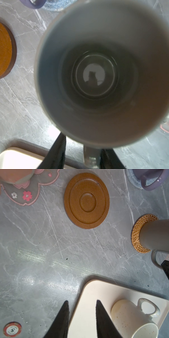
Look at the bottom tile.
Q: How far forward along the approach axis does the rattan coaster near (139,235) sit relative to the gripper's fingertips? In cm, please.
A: approximately 20 cm
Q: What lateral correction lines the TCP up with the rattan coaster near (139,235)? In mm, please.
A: 170 mm right
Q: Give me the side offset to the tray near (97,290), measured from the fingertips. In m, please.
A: 0.05 m right
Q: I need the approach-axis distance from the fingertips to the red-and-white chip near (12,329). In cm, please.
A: approximately 7 cm
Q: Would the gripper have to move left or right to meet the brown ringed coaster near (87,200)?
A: right
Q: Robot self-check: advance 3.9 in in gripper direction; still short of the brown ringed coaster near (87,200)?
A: yes
